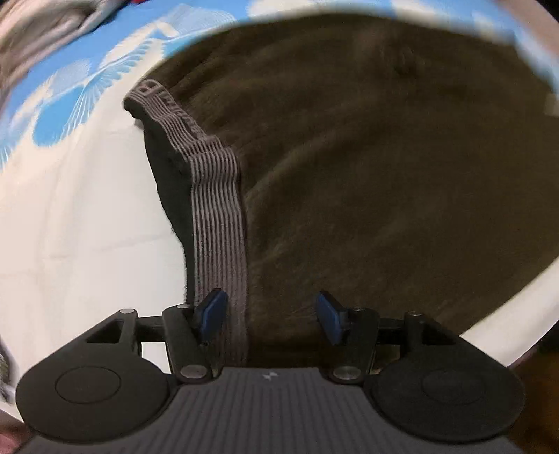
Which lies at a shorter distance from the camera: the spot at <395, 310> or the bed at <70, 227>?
the spot at <395, 310>
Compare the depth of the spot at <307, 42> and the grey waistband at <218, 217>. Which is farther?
the spot at <307, 42>
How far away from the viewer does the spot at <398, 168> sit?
19.0 cm
